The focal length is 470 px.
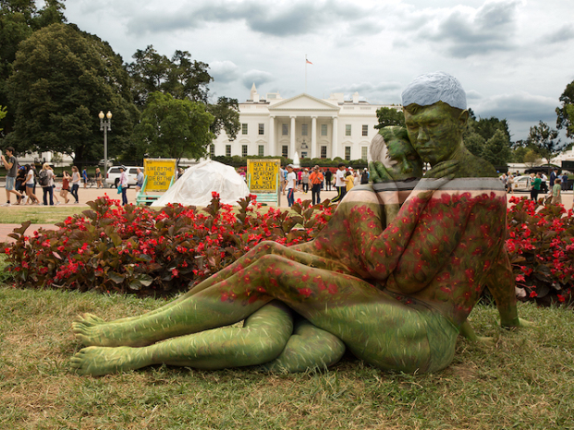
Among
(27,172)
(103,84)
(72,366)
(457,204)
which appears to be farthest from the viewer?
(103,84)

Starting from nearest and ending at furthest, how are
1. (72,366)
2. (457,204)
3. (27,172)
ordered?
(457,204) < (72,366) < (27,172)

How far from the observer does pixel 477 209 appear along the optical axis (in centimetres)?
185

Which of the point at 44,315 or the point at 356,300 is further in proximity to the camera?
the point at 44,315

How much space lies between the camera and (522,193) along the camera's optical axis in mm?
27776

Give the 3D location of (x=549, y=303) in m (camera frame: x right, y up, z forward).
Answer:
(2.23, -0.75, 3.99)

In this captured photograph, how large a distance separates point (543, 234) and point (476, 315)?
139cm

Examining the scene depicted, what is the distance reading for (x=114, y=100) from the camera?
39.7 meters

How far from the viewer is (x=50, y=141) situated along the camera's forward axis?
3726 centimetres

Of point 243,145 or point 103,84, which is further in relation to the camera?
point 243,145

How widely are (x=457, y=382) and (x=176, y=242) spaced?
273 centimetres

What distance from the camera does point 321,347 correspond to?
6.98 ft

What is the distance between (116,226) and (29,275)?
857 mm

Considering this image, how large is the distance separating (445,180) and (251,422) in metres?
1.22

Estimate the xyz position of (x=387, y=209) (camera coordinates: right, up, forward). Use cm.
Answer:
(43, 3, 200)

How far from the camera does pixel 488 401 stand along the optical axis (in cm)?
204

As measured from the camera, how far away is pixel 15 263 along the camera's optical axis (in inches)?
170

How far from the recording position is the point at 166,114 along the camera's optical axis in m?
40.7

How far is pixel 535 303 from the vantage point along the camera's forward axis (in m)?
3.80

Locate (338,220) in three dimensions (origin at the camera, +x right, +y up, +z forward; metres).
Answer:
(0.24, -0.02, 2.17)

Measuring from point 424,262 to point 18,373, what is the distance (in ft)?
6.56

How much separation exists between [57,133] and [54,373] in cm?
3989
